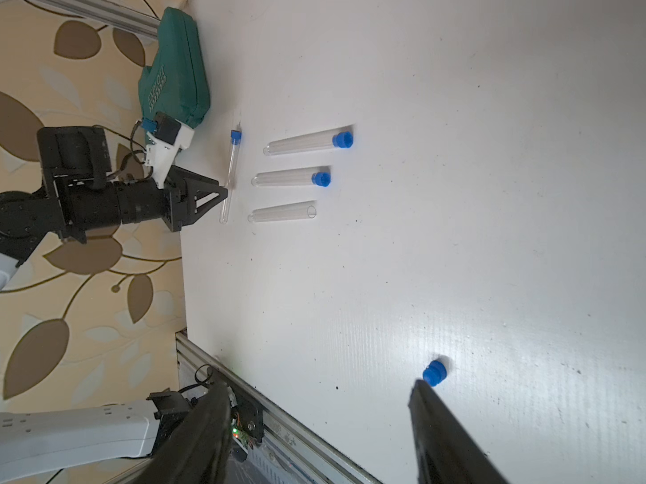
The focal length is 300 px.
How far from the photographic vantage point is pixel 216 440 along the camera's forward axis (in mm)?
86

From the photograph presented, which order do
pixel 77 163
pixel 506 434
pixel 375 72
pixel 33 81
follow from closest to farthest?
pixel 506 434
pixel 375 72
pixel 77 163
pixel 33 81

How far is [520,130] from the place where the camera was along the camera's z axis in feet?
0.71

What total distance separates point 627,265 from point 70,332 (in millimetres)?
876

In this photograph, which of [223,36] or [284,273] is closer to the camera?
[284,273]

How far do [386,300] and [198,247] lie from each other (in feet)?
1.49

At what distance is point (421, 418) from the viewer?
88mm

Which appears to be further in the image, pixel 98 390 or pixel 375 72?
pixel 98 390

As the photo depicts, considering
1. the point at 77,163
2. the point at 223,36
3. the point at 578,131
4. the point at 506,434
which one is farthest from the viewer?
the point at 223,36

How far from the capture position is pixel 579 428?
21.4 cm

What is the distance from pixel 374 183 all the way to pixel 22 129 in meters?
0.71

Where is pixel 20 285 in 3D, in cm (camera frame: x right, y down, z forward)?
(-60.1, 8.0, 57.3)

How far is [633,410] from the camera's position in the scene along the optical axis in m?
0.19

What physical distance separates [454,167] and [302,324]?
263mm

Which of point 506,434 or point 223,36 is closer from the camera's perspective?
point 506,434

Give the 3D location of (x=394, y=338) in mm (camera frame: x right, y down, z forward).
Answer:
(72, 90, 308)

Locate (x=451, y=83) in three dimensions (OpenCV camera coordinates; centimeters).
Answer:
(10.5, -12.2, 24.4)

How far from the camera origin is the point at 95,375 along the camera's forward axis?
674 mm

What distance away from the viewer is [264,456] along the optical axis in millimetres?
507

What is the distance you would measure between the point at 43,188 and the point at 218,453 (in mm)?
450

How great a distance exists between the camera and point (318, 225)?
36.6 cm

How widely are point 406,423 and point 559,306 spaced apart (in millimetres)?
179

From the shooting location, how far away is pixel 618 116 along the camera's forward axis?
0.18m
